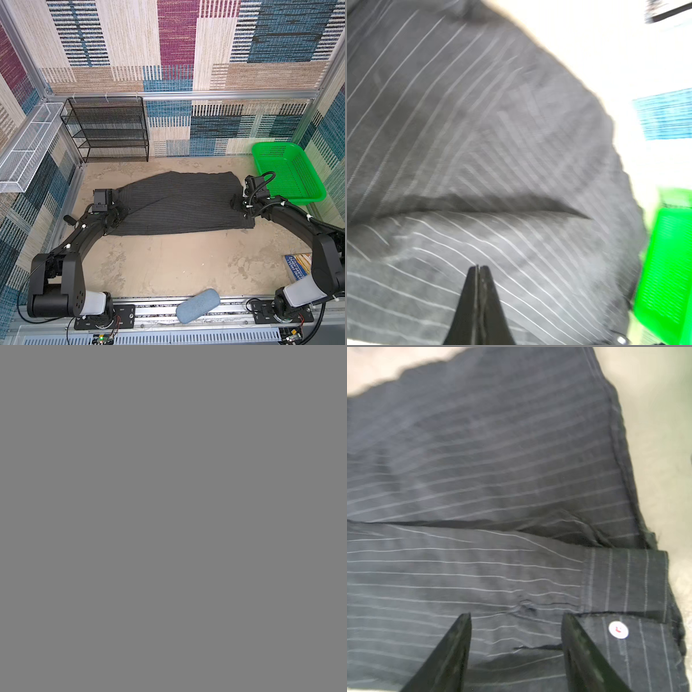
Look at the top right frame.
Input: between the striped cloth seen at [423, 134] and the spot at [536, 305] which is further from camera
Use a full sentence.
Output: From the camera's viewpoint, the farther of the striped cloth seen at [423, 134] and the spot at [536, 305] is the spot at [536, 305].
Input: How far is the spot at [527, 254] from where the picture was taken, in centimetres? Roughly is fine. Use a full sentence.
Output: The estimated depth of the spot at [527, 254] from the camera is 20 centimetres.
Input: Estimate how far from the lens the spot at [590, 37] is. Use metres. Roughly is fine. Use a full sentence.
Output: Looking through the camera, the spot at [590, 37] is about 0.32 metres away.
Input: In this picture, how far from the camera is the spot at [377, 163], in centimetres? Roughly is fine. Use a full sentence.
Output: From the viewpoint of this photo, the spot at [377, 163] is 12 centimetres away.
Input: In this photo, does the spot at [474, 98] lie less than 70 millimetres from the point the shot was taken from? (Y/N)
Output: N
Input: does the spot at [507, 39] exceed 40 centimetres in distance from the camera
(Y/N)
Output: N
